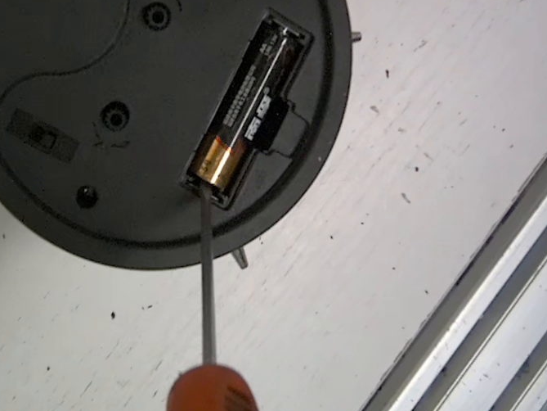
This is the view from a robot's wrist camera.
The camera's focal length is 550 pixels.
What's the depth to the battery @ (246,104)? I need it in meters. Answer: It's 0.155m away.
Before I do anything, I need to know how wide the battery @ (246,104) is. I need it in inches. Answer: Something like 0.7in.
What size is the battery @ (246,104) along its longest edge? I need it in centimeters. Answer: My estimate is 5.1cm.
